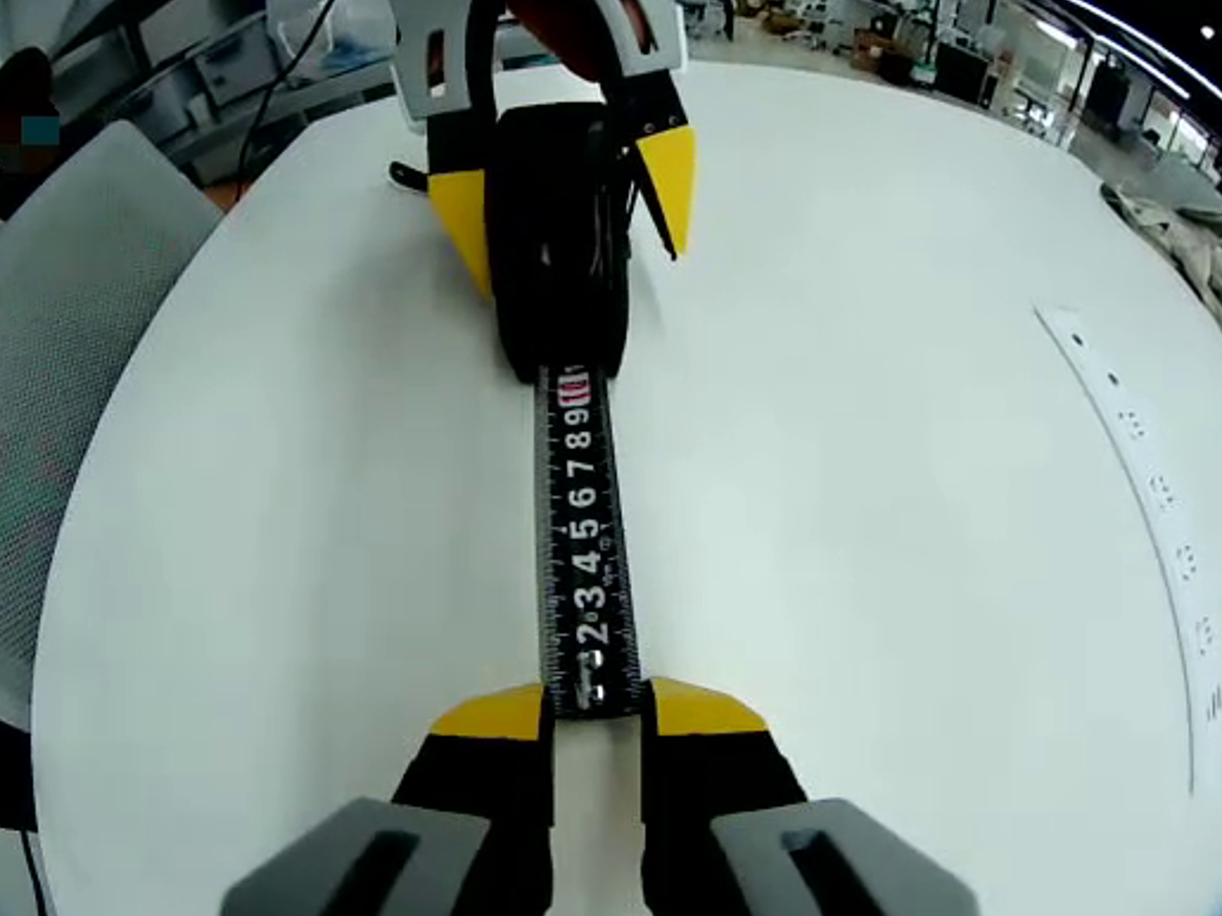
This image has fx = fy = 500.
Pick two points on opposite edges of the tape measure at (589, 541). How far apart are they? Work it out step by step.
True span ≈ 2.2 cm
Edge pixels: (540, 546), (623, 538)
Span in the image = √((623 − 540)² + (546 − 538)²) = 83 px
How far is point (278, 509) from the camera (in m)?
0.159
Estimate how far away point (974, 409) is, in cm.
17.1
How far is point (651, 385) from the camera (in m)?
0.181
